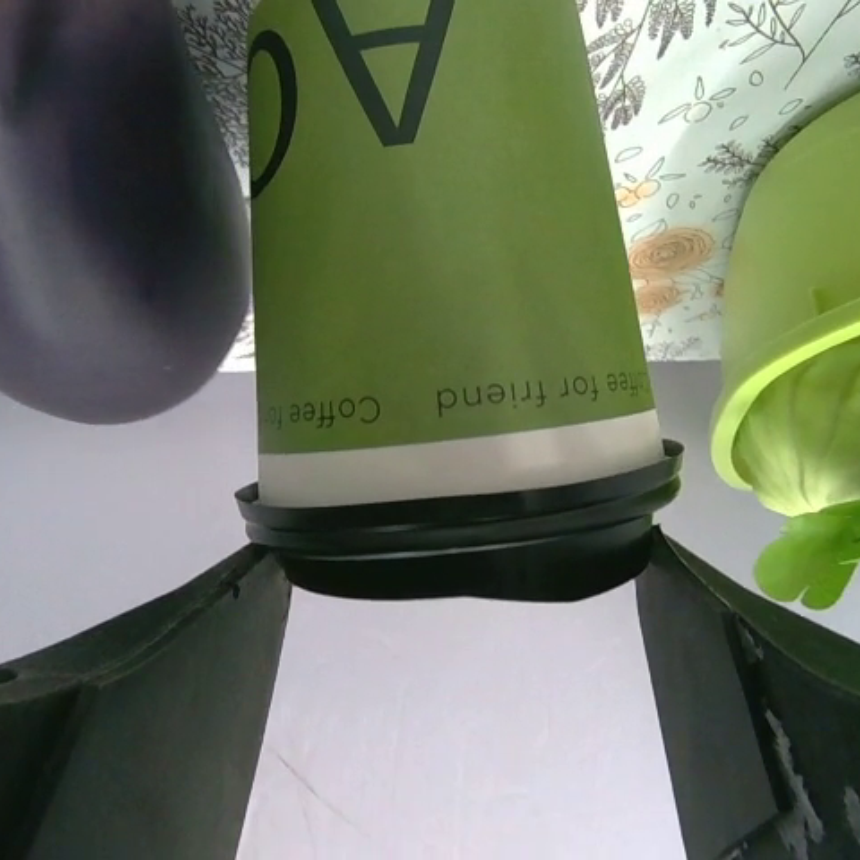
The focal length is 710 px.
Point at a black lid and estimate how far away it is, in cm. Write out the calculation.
Pixel: (556, 545)
Endpoints: (279, 556), (651, 517)
Apparent size = sqrt((651 - 279)^2 + (556 - 517)^2) = 374 px
True size ≈ 6.3 cm
Distance = focal length * true size / apparent size = 710 * 6.3 / 374 = 12.0 cm
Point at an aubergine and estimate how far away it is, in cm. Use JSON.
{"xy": [74, 255], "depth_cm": 12.6}
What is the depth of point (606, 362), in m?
0.117
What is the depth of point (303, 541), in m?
0.110
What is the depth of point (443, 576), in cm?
10.8
